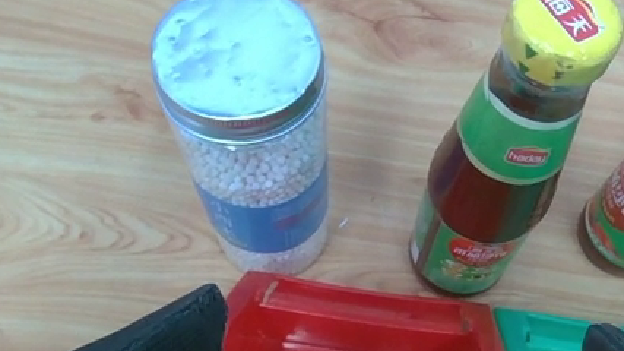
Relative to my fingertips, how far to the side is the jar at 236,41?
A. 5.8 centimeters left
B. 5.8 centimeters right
A
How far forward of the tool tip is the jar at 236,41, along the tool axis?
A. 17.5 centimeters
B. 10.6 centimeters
B
